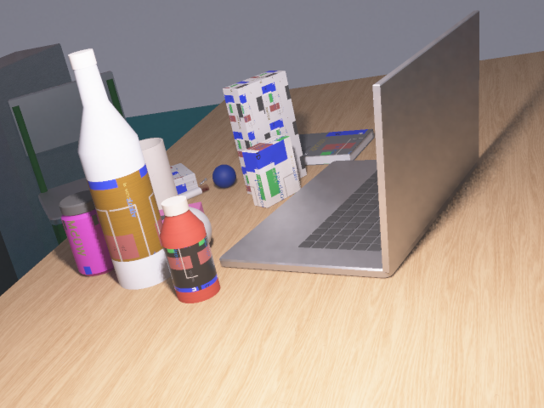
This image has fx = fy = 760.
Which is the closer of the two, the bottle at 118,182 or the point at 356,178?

The bottle at 118,182

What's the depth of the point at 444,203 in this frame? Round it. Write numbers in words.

One hundred centimetres

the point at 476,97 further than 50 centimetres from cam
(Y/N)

Y

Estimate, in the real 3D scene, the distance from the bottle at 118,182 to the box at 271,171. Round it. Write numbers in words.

Twenty-nine centimetres

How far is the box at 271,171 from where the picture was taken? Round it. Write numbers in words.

One hundred fourteen centimetres

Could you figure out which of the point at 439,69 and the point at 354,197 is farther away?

The point at 354,197

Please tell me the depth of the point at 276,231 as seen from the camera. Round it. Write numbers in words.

One hundred two centimetres

